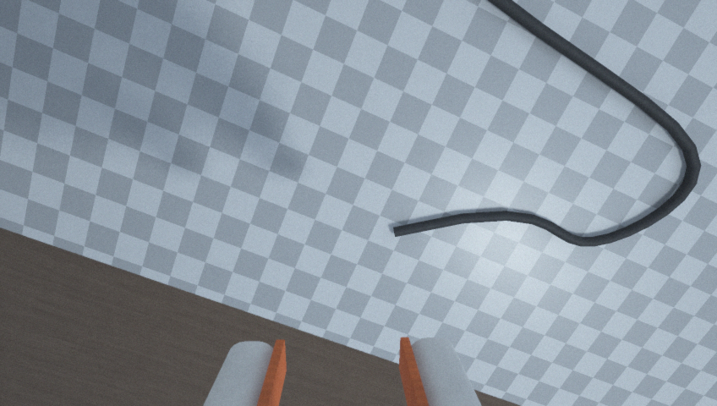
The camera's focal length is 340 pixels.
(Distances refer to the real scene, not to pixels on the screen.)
**Question:** What distance separates the point at <498, 146> from the point at <173, 294>?
**Answer:** approximately 1160 mm

**Question:** Can you tell me which is farther away, the point at <686, 153> or the point at <328, 359>?
**Answer:** the point at <328, 359>

**Question:** Need depth of the point at <471, 60> from the camera.
**Answer:** approximately 160 mm

**Question:** Give me the range from the camera to the point at <173, 294>.
**Answer:** approximately 1071 mm

**Question:** How much distance separates the camera from the point at <498, 146>?
**Answer:** approximately 172 mm

**Question:** Say whether the point at <272, 112> is located less than 400 mm from the camera that shot this. Yes or no?
**Answer:** yes

